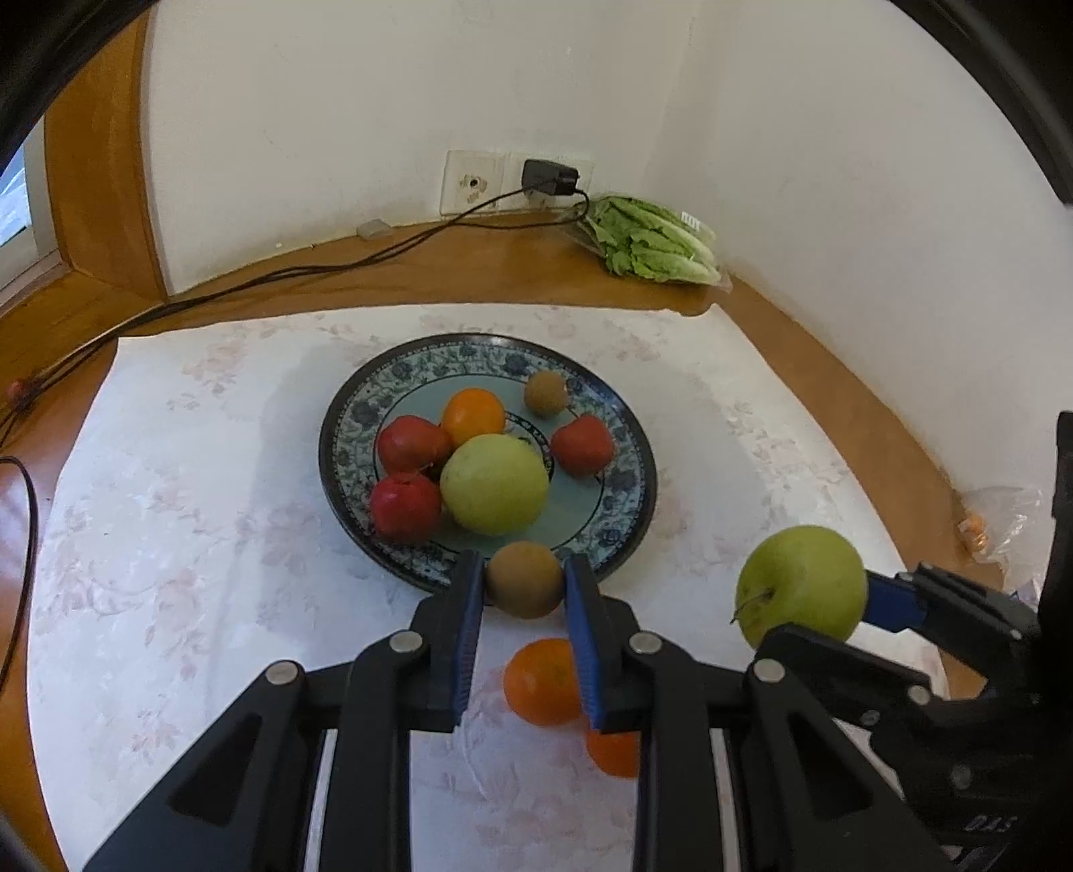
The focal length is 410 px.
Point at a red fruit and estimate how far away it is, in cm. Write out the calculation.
Position in the image: (583, 446)
Edges: (558, 462), (610, 432)
Size in pixels = sqrt((610 - 558)^2 + (462 - 432)^2) = 60 px
Real size: about 3.1 cm
Depth = focal length * real size / size in pixels = 410 * 3.1 / 60 = 21.2 cm
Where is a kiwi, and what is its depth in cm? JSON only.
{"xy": [523, 576], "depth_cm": 11.1}
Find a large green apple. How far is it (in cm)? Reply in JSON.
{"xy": [803, 576], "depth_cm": 8.9}
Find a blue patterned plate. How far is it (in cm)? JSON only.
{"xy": [601, 516], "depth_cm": 20.6}
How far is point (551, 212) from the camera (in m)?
0.54
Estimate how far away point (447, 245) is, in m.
0.40
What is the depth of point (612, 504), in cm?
21.0
